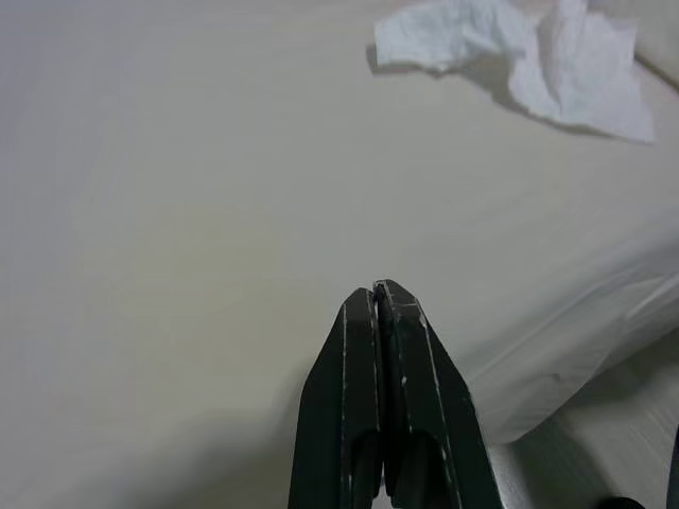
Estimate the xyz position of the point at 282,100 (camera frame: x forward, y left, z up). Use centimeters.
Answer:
(28.1, 3.9, 9.9)

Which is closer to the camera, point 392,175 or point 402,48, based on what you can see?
point 392,175

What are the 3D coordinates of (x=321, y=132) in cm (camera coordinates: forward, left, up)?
(26.2, 1.3, 7.3)

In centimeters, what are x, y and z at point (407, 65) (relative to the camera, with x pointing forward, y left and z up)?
(28.2, -4.3, 12.3)

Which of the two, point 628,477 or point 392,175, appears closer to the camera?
point 392,175

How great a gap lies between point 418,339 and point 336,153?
0.625 feet

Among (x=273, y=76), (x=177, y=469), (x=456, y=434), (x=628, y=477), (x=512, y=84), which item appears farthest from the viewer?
(x=628, y=477)

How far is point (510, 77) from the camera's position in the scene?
10.10 inches

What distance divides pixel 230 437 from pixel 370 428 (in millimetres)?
142

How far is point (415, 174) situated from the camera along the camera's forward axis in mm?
239

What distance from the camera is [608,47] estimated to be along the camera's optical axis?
26.8 cm

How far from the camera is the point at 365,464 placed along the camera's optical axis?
6.6 cm

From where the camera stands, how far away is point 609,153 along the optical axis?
0.237m

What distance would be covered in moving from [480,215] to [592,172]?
0.225 feet

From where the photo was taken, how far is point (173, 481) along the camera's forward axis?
18.2cm

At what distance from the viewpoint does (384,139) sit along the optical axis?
25.4 centimetres

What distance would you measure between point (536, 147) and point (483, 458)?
0.219m

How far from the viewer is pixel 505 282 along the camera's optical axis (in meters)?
0.207

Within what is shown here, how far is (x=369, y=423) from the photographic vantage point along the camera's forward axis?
6.5 cm

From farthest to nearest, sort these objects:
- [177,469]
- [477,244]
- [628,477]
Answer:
[628,477], [477,244], [177,469]

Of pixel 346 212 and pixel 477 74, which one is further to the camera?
pixel 477 74

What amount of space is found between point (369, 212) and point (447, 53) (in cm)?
12.3

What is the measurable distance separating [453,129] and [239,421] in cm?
19.3
